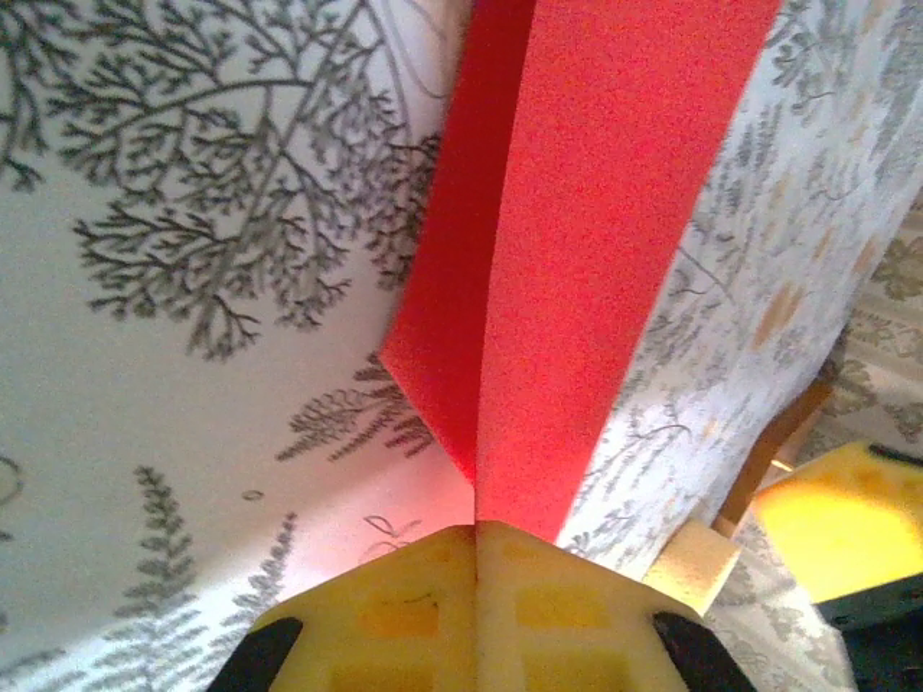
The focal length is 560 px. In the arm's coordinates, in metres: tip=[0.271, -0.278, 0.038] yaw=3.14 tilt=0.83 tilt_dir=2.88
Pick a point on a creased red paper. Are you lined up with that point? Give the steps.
Creased red paper: pixel (577, 260)
Going straight down, the gripper lands at: (388, 480)
Gap right in the image ≈ 0.054 m
Gap up in the image ≈ 0.025 m
Image right, in the arm's axes = (cos(yaw), sin(yaw)) = (cos(3.14), sin(3.14)) = (-1.000, 0.002)
Image up, in the arm's axes = (-sin(yaw), cos(yaw)) = (-0.002, -1.000)
Move = gap right × image right + gap up × image up = 0.054 × (-1.000, 0.002) + 0.025 × (-0.002, -1.000) = (-0.054, -0.025) m
Goal = tip + move = (0.271, -0.278) + (-0.054, -0.025) = (0.217, -0.303) m
Length of the move = √((-0.054)² + (-0.025)²) = 0.060 m
Lined up (within 0.02 m)? 0.060 ≥ 0.02, so no
